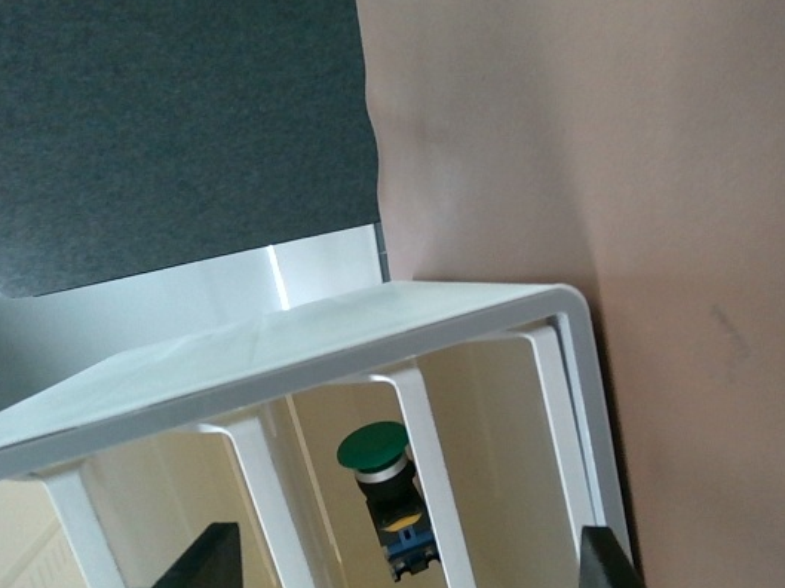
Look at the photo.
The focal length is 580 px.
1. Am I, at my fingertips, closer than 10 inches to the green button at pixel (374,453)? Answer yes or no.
yes
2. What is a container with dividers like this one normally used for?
It is used to keep small items sorted and stored separately.
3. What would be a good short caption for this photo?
Push button in a white divided container
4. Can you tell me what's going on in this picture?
A robot's gripper is near a white divided container on a tan surface, with a green push button that has a black and blue body sitting in one of its compartments.
